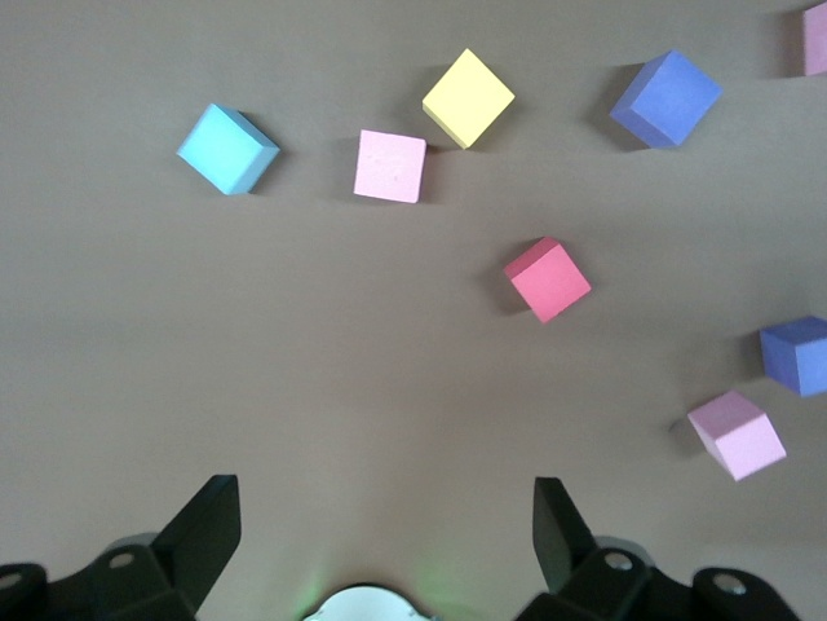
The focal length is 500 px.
<question>How wide should I open the fingers to get around the yellow block located at 469,97?</question>
<answer>6.6 centimetres, roughly.</answer>
<question>What's the minimum gripper opening that fits around the purple block located at 392,161?</question>
<answer>Best guess: 6.1 centimetres.</answer>
<question>gripper aperture needed for the pink block located at 544,274?</question>
<answer>Probably around 6.0 centimetres.</answer>
